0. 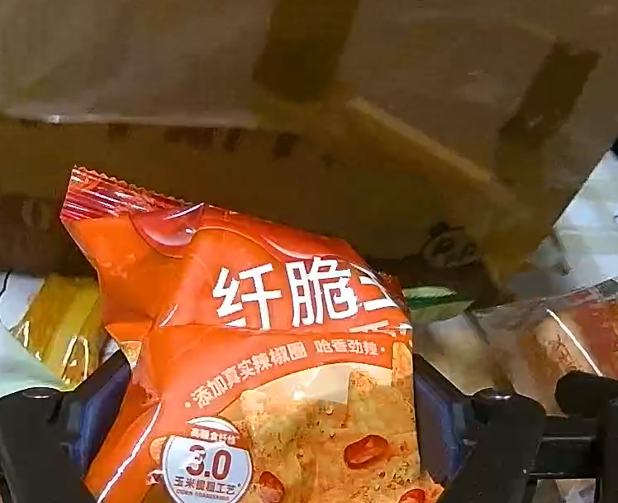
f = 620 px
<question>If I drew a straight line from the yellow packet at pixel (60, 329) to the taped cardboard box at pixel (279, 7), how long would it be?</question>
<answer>approx. 14.3 centimetres</answer>
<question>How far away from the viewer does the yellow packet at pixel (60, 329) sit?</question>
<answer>approx. 22.1 centimetres</answer>
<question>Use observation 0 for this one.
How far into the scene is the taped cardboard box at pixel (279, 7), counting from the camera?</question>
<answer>approx. 17.2 centimetres</answer>
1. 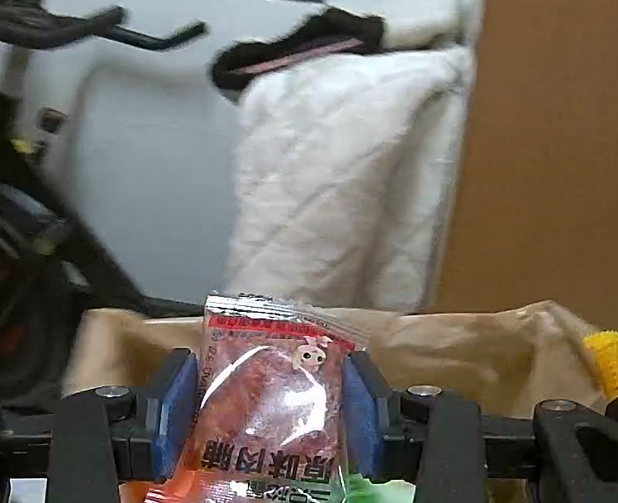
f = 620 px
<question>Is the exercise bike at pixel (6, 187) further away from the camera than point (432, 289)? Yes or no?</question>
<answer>yes</answer>
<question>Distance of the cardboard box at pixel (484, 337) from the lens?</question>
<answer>approx. 38.5 centimetres</answer>
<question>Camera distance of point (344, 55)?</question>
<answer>approx. 87.1 centimetres</answer>
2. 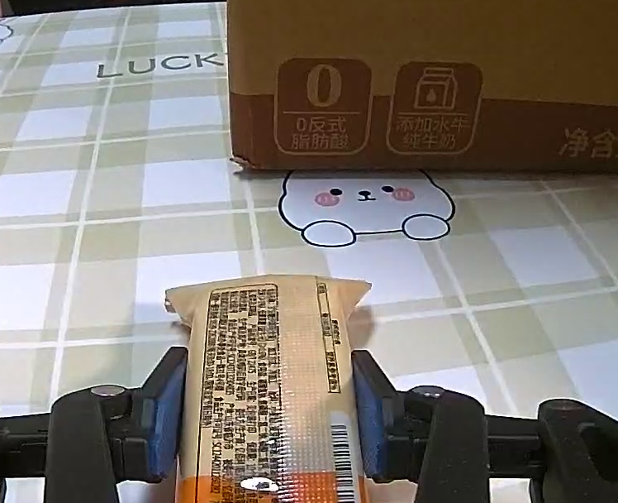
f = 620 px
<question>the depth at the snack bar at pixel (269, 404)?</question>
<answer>approx. 12.6 centimetres</answer>
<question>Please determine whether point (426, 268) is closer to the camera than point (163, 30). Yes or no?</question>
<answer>yes</answer>
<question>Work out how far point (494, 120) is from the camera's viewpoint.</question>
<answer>approx. 24.2 centimetres</answer>
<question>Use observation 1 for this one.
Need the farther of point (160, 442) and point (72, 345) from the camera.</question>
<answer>point (72, 345)</answer>
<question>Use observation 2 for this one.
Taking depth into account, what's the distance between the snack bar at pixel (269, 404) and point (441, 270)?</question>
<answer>approx. 11.5 centimetres</answer>
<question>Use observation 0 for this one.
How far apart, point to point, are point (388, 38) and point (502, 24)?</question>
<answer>approx. 4.1 centimetres</answer>
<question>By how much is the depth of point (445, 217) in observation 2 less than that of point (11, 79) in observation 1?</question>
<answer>81.6 centimetres</answer>
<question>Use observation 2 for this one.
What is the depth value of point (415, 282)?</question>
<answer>approx. 21.8 centimetres</answer>
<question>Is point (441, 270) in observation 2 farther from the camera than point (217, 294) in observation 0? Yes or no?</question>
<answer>yes</answer>
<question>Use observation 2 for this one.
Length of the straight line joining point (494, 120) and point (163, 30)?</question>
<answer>approx. 23.9 centimetres</answer>
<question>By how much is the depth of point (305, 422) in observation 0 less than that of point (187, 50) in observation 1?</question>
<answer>114.0 centimetres</answer>
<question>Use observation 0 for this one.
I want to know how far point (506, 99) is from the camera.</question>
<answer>approx. 21.3 centimetres</answer>
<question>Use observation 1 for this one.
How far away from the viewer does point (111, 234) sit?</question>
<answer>approx. 139.7 centimetres</answer>
